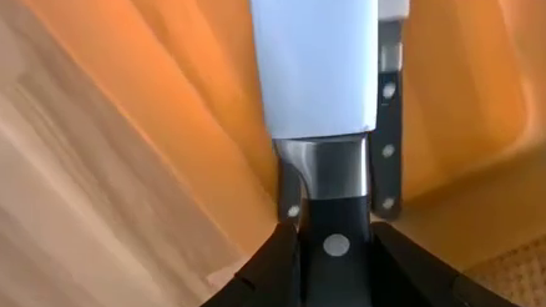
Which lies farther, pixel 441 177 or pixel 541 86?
pixel 441 177

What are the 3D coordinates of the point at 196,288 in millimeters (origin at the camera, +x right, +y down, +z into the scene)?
(-57, 101, 301)

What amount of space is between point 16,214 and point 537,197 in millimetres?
313

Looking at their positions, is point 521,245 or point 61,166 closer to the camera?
point 521,245

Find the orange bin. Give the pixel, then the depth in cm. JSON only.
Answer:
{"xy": [491, 82], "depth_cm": 22.8}

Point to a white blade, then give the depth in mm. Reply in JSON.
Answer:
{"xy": [311, 44], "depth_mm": 84}

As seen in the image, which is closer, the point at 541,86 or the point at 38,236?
the point at 541,86

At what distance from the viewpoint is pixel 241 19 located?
21.0 cm

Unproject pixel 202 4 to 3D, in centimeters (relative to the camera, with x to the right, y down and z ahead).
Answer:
(-3.5, -7.4, 20.7)

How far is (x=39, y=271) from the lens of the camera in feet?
0.940

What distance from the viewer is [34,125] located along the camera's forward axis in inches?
9.23

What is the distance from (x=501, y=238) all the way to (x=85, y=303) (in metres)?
0.287

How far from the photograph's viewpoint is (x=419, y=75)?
226 millimetres

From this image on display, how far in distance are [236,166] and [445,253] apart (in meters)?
0.134

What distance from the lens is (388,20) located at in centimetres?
19.7

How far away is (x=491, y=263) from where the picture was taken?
0.656 ft

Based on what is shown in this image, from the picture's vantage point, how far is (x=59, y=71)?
220mm

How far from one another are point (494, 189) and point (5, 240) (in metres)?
0.314

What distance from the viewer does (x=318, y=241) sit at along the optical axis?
0.090 meters
